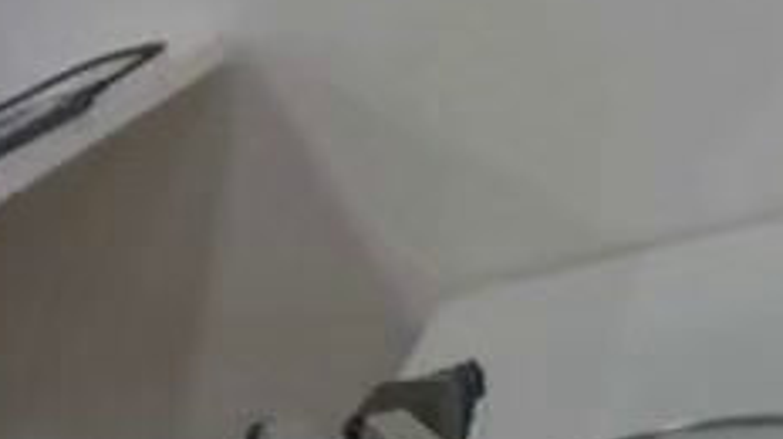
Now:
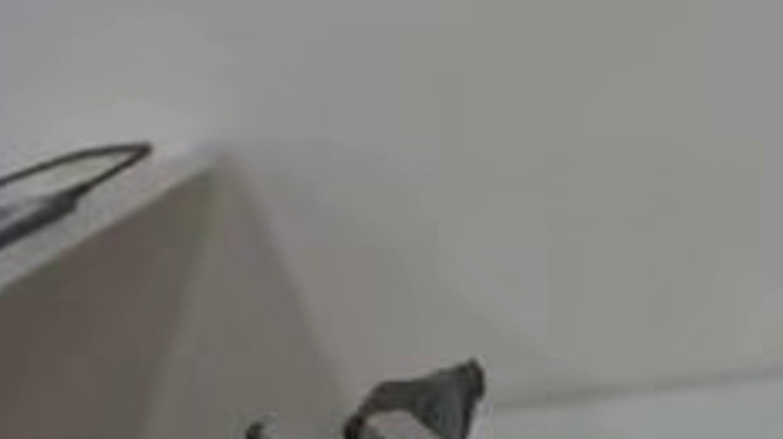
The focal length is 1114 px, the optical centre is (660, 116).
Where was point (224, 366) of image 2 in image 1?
[271, 259]
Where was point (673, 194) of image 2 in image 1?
[691, 39]
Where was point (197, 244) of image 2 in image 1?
[228, 142]
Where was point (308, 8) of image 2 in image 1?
out of view
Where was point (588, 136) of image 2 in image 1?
out of view
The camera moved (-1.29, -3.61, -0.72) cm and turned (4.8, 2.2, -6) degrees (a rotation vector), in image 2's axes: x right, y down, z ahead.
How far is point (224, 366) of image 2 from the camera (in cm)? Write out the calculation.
Same point in image 1: (271, 259)
Lens distortion: small
With the camera's turn undone = (271, 259) rotated by (-4.8, -2.2, 6) degrees = (199, 313)
Disparity in y = 313 - 366 = -53 px
Pixels from centre = 313 - 116 = 197 px
Depth = (focal length * move down - pixels from centre * move ahead) / disparity = (1114 * (-3.61) - 197 * (-0.72)) / (-53) = (-4021.54 - (-141.84)) / (-53) = -3879.7 / (-53) = 73.2 cm
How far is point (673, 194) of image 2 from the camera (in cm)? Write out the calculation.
Same point in image 1: (691, 39)
Lens distortion: small
With the camera's turn undone = (691, 39) rotated by (-4.8, -2.2, 6) degrees = (651, 134)
Disparity in y = 134 - 194 = -60 px
Pixels from centre = 134 - 116 = 18 px
Depth = (focal length * move down - pixels from centre * move ahead) / disparity = (1114 * (-3.61) - 18 * (-0.72)) / (-60) = (-4021.54 - (-12.96)) / (-60) = -4008.58 / (-60) = 66.8 cm
